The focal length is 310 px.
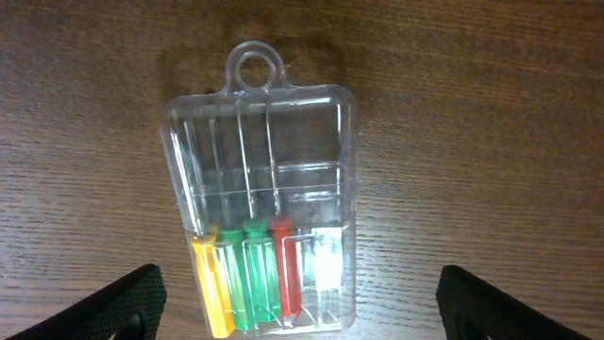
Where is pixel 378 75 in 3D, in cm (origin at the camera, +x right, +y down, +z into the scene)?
(3.3, -3.9, 12.6)

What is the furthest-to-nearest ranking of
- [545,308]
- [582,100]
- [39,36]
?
[545,308], [582,100], [39,36]

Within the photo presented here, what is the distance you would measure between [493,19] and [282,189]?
111 mm

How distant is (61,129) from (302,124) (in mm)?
99

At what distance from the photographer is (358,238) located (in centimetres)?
15.4

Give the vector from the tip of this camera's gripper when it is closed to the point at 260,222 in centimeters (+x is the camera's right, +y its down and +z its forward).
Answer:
(-1.6, -1.2, 3.7)

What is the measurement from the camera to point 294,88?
12.6 cm

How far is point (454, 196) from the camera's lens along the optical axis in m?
0.149

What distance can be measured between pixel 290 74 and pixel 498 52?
0.287ft

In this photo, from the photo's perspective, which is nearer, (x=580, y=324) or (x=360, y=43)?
(x=360, y=43)

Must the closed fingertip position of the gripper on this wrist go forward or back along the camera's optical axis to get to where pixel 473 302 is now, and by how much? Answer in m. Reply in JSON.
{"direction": "back", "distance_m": 0.019}

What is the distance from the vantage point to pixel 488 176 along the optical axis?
0.482 feet

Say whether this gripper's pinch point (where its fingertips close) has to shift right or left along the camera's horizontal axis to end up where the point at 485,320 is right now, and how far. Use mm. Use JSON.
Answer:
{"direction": "right", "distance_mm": 44}

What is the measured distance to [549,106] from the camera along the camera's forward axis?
13.6 centimetres

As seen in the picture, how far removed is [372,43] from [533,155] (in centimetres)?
9.6

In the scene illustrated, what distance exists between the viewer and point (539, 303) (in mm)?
180

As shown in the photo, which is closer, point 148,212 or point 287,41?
point 287,41

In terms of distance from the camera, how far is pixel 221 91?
124 millimetres

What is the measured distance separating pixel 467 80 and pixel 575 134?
0.063m

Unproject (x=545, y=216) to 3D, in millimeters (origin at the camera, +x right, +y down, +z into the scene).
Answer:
(128, 25, 158)

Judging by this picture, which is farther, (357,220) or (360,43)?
(357,220)

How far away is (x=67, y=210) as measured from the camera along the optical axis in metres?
0.138

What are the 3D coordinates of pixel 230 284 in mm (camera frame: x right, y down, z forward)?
(-30, 50, 132)

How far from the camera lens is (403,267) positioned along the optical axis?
163mm

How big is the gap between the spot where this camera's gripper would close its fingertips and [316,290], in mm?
55

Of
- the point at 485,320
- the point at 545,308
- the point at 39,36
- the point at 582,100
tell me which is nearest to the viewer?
the point at 485,320

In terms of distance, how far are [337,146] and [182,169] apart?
0.223ft
